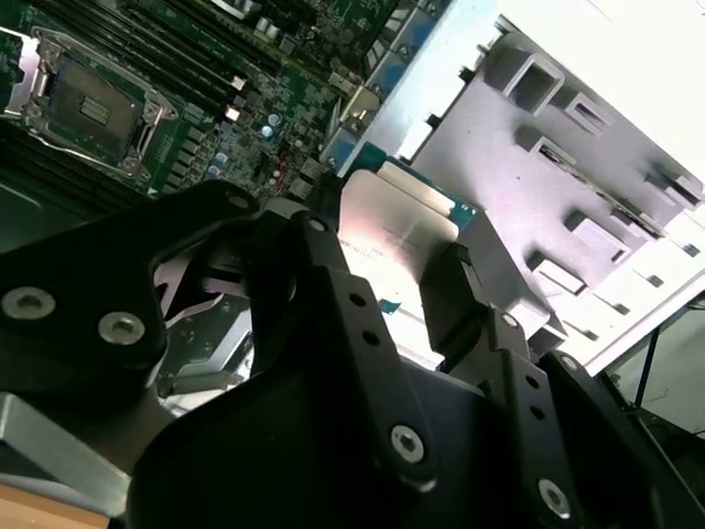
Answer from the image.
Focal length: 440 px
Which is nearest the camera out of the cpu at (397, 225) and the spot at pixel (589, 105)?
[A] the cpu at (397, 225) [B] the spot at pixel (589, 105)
A
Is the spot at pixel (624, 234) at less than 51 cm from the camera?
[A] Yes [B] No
A
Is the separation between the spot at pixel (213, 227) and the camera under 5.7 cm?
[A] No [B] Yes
A
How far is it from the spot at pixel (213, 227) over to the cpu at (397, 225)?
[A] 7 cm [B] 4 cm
A
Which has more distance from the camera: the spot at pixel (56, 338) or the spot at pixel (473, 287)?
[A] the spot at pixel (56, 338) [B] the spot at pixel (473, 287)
B
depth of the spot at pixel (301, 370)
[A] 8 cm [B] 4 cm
A
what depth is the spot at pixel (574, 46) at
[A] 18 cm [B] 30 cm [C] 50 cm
B
